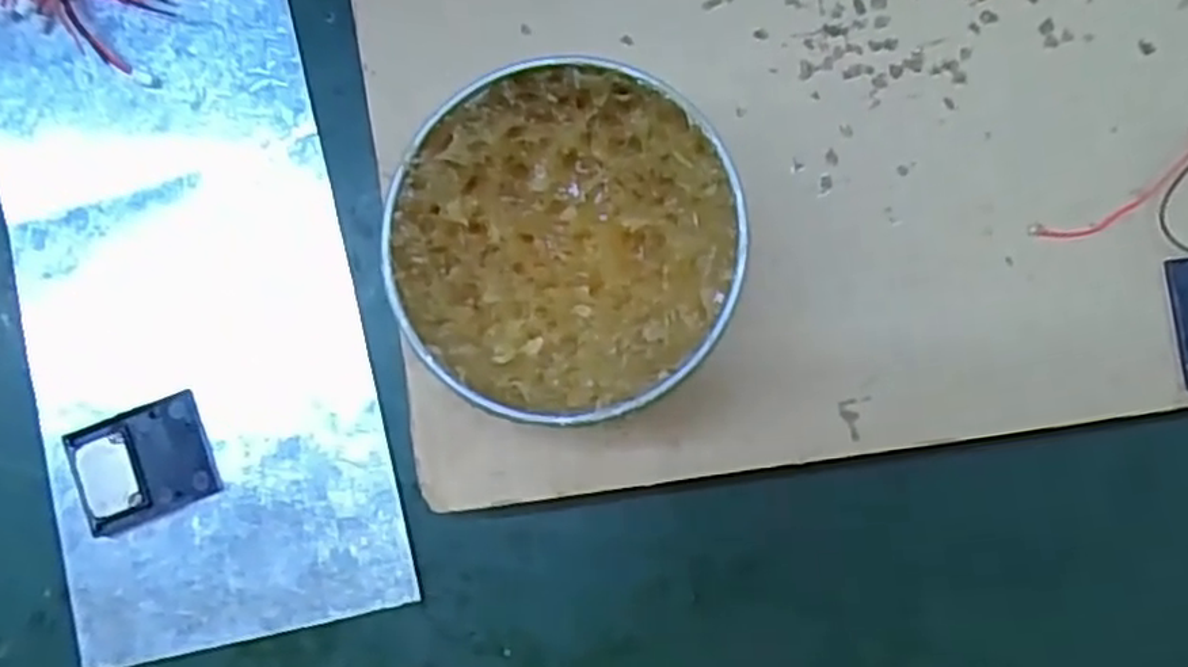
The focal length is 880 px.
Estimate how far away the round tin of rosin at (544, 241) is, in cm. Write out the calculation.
Edges: (564, 55), (564, 427)
Real size ≈ 7.0 cm
Apparent size = 427 − 55 = 372 px
Distance from the camera = focal length × real size / apparent size = 880 × 7.0 / 372 = 16.6 cm
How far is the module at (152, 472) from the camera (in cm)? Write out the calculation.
Edges: (76, 488), (208, 439)
Real size ≈ 3.2 cm
Apparent size = √((208 − 76)² + (488 − 439)²) = 141 px
Distance from the camera = focal length × real size / apparent size = 880 × 3.2 / 141 = 20.0 cm
